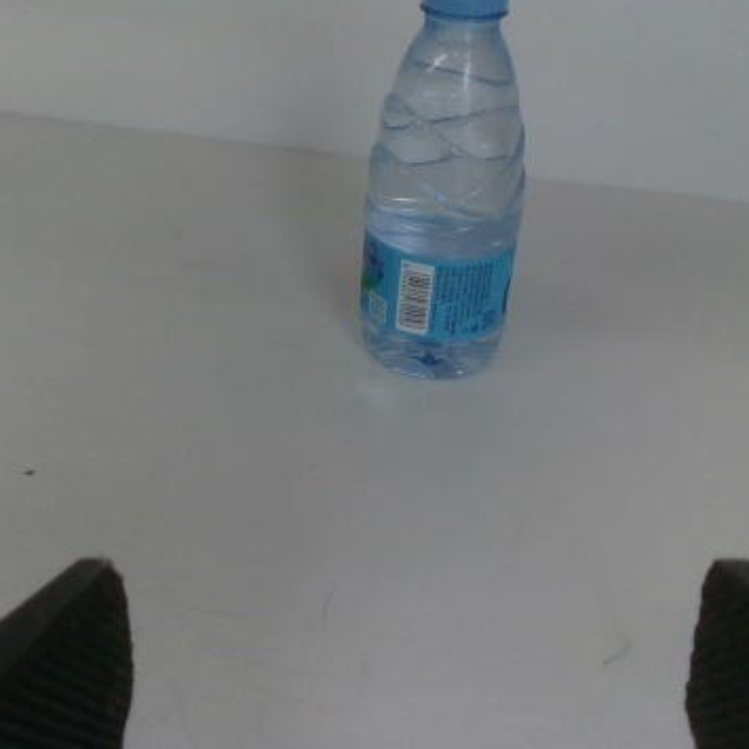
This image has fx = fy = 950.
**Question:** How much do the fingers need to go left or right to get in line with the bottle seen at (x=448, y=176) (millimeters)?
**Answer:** 24 mm to the right

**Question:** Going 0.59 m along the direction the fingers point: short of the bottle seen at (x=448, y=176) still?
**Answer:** no

